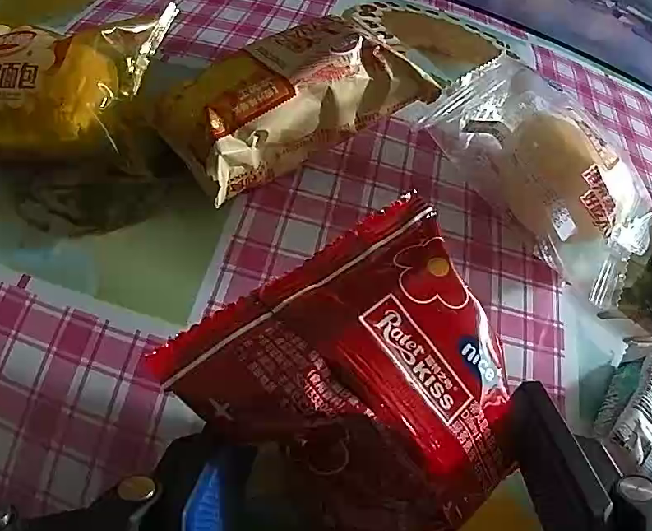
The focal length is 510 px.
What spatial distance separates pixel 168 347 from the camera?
0.319 feet

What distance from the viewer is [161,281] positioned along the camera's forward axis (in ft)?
0.506

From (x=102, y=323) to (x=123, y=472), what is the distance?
45mm

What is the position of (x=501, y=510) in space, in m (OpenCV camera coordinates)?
(0.051, 0.073, 0.132)

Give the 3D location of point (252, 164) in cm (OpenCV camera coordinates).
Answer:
(-2.4, -3.3, 16.2)

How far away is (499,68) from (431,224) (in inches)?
4.42

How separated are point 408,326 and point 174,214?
0.102 metres

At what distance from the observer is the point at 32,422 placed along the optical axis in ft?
0.401

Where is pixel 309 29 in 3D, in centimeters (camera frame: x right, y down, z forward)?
(-0.8, -9.0, 17.9)

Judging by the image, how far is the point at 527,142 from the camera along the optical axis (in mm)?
166

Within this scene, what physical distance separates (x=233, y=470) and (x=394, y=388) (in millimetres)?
37

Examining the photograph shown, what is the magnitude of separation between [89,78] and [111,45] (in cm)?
1.5

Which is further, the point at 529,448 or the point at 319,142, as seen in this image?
the point at 319,142

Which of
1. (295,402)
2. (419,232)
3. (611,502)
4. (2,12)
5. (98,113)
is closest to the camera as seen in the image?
(611,502)

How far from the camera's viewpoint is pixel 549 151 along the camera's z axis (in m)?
0.162

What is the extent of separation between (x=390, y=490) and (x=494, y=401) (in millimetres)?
29

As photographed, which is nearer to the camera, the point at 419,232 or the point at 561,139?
the point at 419,232

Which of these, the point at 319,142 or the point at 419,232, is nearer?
the point at 419,232

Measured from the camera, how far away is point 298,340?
0.096 metres

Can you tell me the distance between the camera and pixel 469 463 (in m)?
0.095

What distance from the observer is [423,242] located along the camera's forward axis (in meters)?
0.110

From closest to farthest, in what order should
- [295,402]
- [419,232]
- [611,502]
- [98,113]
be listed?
[611,502] < [295,402] < [419,232] < [98,113]

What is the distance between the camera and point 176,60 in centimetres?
20.8
